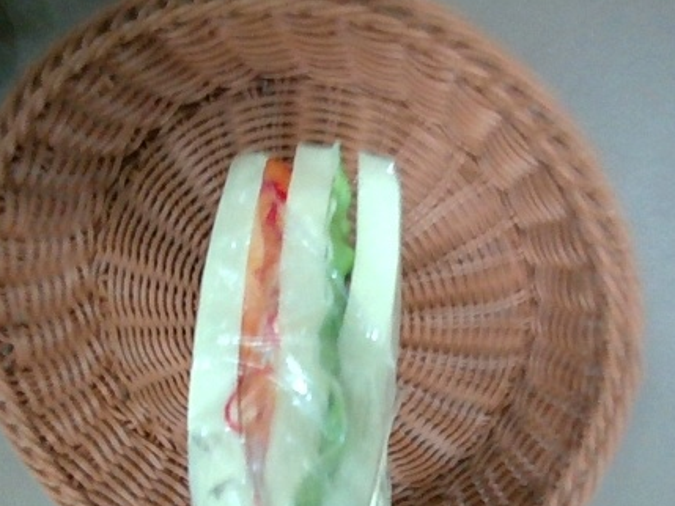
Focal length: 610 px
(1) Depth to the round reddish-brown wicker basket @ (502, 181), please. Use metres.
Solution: Approx. 0.256 metres.
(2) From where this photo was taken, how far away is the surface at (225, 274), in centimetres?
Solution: Approx. 13.1 centimetres.
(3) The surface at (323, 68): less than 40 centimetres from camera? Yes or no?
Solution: Yes.
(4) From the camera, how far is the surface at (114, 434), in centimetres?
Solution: Approx. 32.2 centimetres.
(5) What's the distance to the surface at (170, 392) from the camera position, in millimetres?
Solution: Approx. 322 millimetres.
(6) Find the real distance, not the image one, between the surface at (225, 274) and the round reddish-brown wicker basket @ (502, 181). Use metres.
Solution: Approx. 0.160 metres.
